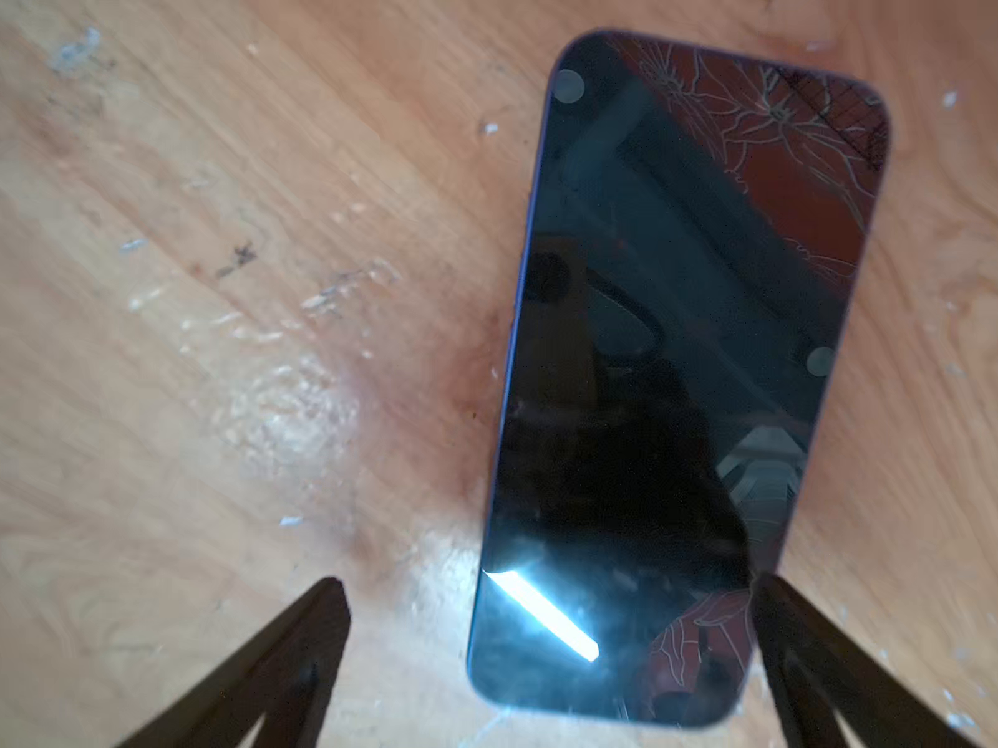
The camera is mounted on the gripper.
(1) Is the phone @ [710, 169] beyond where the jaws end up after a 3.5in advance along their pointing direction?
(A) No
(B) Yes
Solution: (A) No
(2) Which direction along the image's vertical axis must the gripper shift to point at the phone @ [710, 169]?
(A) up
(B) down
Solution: (A) up
